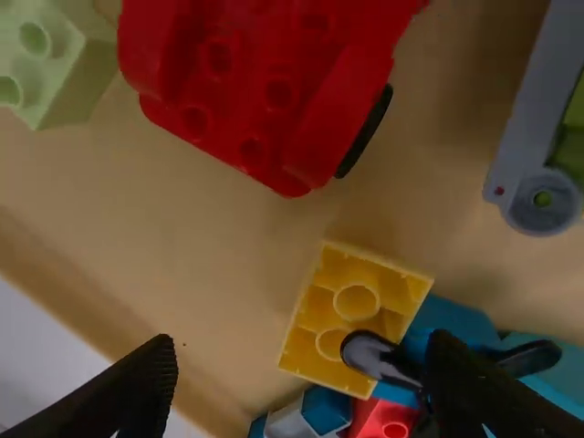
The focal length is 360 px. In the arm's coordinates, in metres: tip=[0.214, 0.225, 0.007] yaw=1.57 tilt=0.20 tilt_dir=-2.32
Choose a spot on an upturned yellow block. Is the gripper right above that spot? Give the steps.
Upturned yellow block: pixel (310, 333)
Where the gripper would land: (308, 321)
Gap right in the picture: about 0.001 m
Gap up in the picture: about -0.008 m
Picture right, in the arm's axes = (cos(yaw), sin(yaw)) = (cos(1.57), sin(1.57)) = (0.001, 1.000)
Picture up, in the arm's axes = (-sin(yaw), cos(yaw)) = (-1.000, 0.001)
Move = gap right * picture right + gap up * picture up = 0.001 * (0.001, 1.000) + (-0.008) * (-1.000, 0.001) = (0.008, 0.001) m
Goal = tip + move = (0.214, 0.225) + (0.008, 0.001) = (0.222, 0.226) m
Distance to move = sqrt(0.008^2 + 0.001^2) = 0.008 m
Lined up (within 0.02 m)? 0.008 < 0.02, so yes
